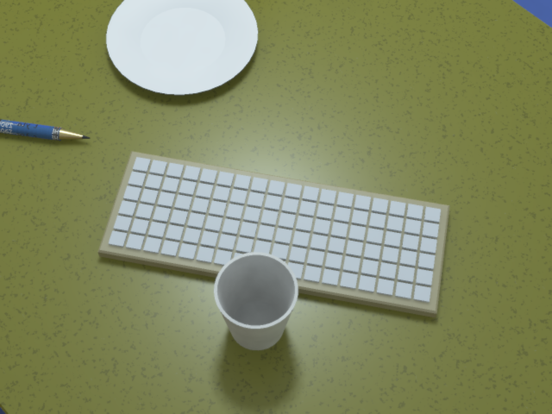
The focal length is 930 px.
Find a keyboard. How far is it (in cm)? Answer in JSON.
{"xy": [282, 223], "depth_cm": 98.8}
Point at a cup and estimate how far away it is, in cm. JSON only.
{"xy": [256, 298], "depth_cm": 95.4}
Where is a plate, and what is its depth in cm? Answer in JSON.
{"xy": [181, 42], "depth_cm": 112.9}
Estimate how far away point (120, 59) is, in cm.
110.3
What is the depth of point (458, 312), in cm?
95.6
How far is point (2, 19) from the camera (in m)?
1.151
